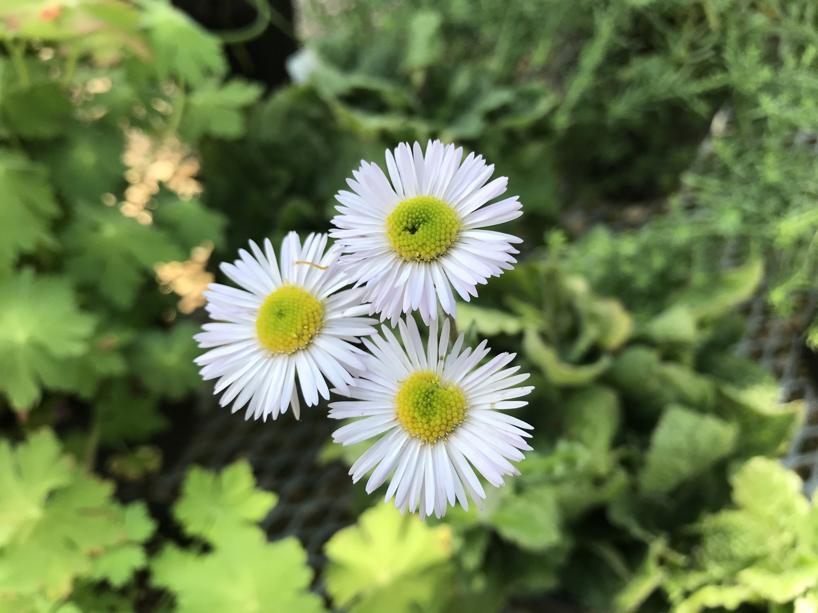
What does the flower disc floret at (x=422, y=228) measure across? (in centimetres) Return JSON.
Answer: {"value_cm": 1.1}
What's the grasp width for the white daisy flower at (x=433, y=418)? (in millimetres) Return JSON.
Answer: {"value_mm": 28}
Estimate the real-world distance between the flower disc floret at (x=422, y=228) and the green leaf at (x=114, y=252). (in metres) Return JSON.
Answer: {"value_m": 0.135}
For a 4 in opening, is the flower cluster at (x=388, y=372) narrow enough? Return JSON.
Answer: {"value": true}
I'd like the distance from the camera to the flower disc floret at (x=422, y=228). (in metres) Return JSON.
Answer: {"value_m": 0.107}
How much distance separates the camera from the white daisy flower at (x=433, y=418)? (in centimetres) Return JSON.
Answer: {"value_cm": 10.8}
